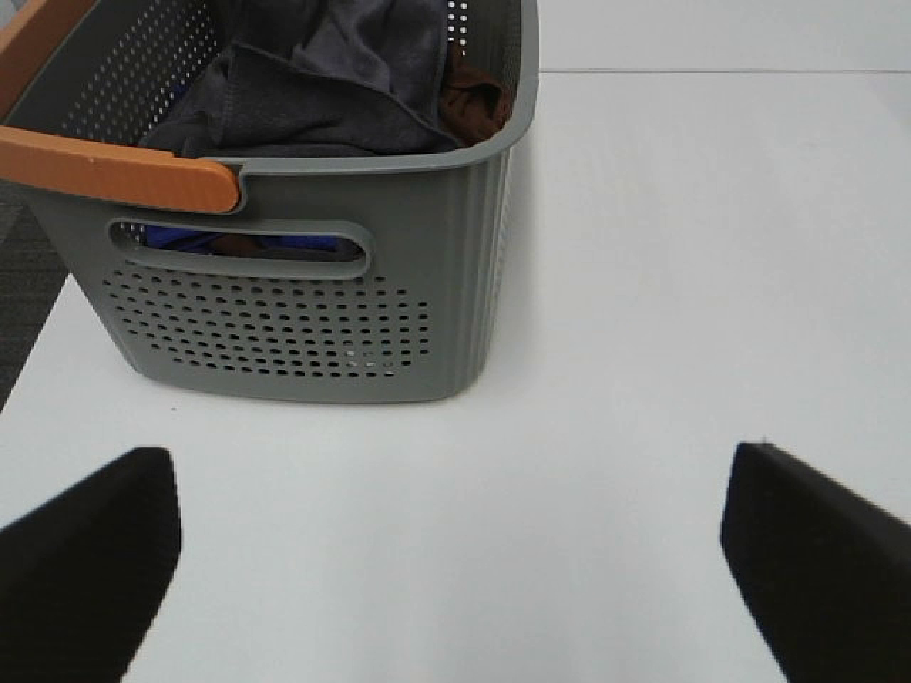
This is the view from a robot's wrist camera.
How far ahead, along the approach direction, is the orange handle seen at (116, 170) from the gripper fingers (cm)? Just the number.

18.7

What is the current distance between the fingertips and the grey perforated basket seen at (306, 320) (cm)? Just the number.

25.9

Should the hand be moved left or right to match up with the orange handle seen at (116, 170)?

left

